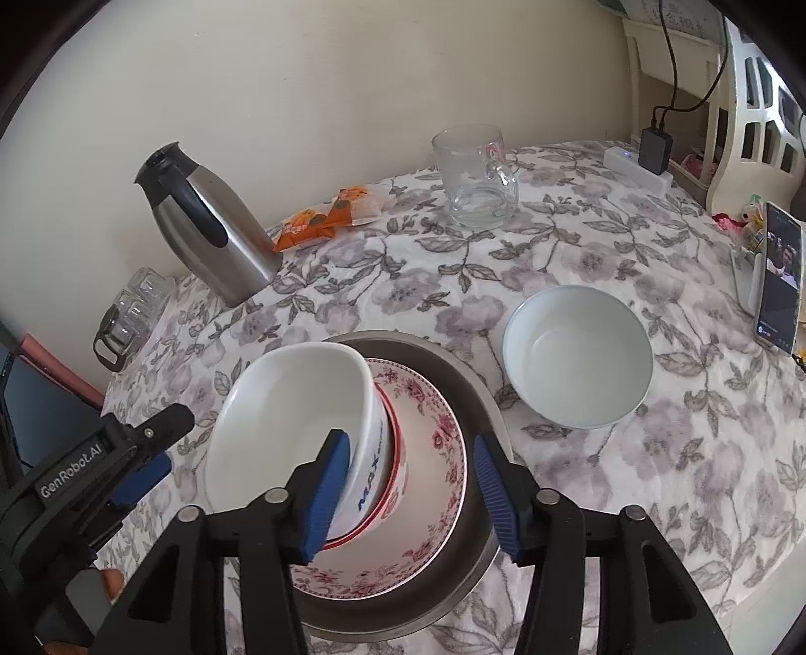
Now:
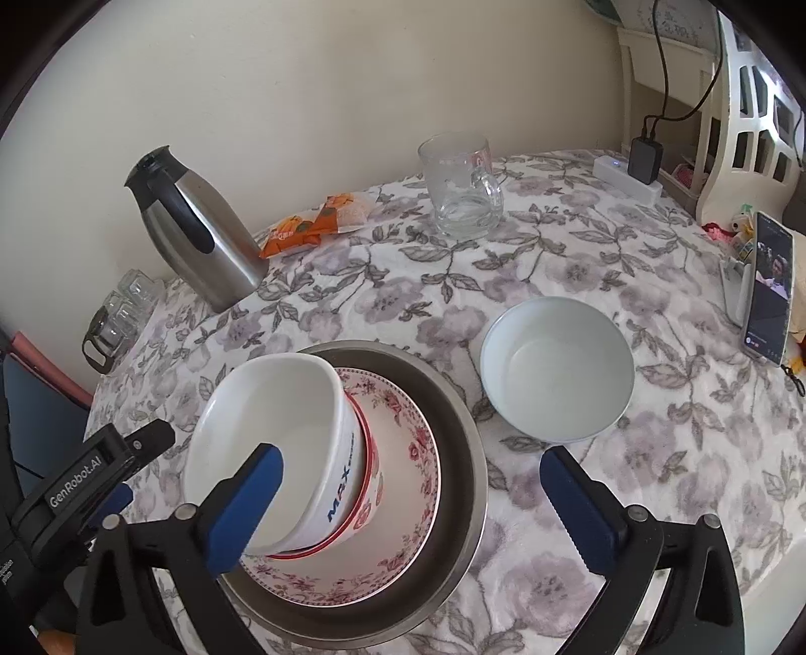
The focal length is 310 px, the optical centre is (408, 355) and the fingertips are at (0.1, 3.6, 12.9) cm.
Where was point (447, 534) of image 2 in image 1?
[472, 523]
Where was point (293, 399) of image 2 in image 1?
[317, 389]
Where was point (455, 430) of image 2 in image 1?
[479, 417]
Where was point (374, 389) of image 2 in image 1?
[396, 378]
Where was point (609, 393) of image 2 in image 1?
[628, 380]
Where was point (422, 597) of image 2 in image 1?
[447, 587]
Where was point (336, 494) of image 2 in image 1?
[366, 483]
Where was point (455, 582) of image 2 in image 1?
[481, 571]
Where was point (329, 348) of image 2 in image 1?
[350, 339]
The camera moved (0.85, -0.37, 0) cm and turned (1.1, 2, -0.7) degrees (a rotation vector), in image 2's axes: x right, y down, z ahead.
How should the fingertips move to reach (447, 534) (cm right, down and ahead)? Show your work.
Same point in image 1: (472, 523)
Lens distortion: too large to triangulate
Depth ≈ 15.3 cm
Right of the camera ≈ 2.2 cm
Down from the camera ≈ 10.1 cm
Offset = (right, down, depth) - fingertips = (2.2, 10.1, 15.3) - (0.1, 3.6, 12.9) = (2.1, 6.5, 2.4) cm
If I closed now, would that point be between the fingertips? no
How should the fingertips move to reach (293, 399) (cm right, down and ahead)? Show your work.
Same point in image 1: (317, 389)
Lens distortion: too large to triangulate
Depth ≈ 17.3 cm
Right of the camera ≈ -6.8 cm
Down from the camera ≈ 2.6 cm
Offset = (right, down, depth) - fingertips = (-6.8, 2.6, 17.3) - (0.1, 3.6, 12.9) = (-6.9, -1.0, 4.4) cm
If I closed now, would that point be between the fingertips? no
